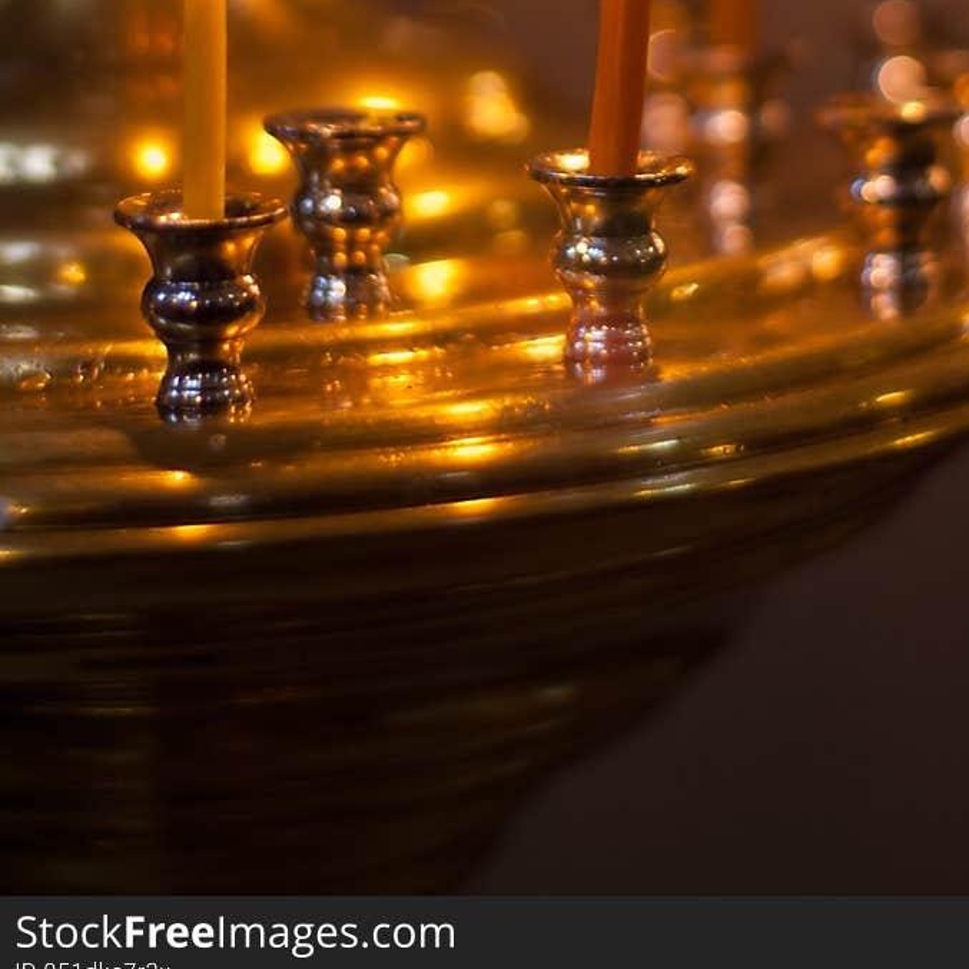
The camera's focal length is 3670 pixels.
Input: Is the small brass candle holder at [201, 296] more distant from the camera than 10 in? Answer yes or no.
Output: yes
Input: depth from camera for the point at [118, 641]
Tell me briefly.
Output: 18.4 in, roughly.
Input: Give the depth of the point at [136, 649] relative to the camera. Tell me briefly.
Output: I'd estimate 18.4 in.
